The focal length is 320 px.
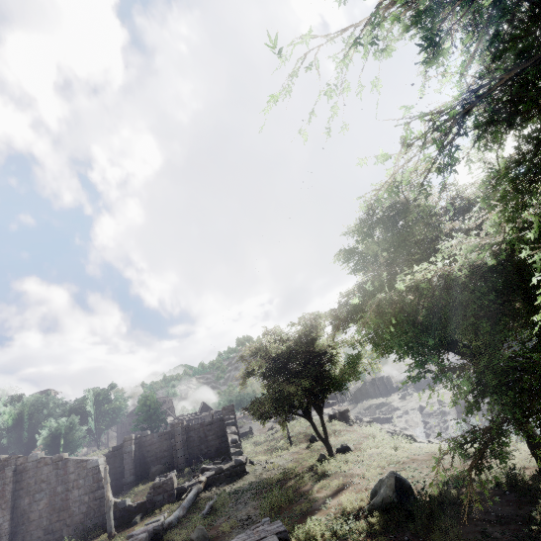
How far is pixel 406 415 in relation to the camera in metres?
56.9

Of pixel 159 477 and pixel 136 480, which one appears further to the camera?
pixel 136 480

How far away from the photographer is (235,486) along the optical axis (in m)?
19.7

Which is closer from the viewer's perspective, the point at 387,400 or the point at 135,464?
the point at 135,464

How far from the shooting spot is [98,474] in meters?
20.6

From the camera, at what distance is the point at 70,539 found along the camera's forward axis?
1886cm

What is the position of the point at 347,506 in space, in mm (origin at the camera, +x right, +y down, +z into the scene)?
(2873, 8768, 11360)

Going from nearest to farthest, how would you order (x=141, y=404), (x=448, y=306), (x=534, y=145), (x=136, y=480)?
(x=534, y=145), (x=448, y=306), (x=136, y=480), (x=141, y=404)

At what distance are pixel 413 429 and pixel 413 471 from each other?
41.0m

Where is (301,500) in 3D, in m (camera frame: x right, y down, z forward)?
(1.46, 10.82, 14.44)

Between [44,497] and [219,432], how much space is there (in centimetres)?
1427

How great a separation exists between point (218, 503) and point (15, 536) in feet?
41.8

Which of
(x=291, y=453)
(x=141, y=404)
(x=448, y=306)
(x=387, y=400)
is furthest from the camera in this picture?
(x=387, y=400)

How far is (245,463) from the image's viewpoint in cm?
2245

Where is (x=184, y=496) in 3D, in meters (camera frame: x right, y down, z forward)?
(-5.54, 14.76, 20.27)

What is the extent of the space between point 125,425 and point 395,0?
304ft

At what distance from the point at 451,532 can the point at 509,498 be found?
2.78m

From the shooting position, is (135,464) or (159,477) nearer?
(159,477)

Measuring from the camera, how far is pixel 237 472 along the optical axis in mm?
21216

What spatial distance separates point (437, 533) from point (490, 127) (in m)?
10.8

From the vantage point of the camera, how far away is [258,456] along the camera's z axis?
2862 centimetres

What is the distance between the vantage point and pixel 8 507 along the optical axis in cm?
1906

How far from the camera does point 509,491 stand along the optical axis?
32.2 feet
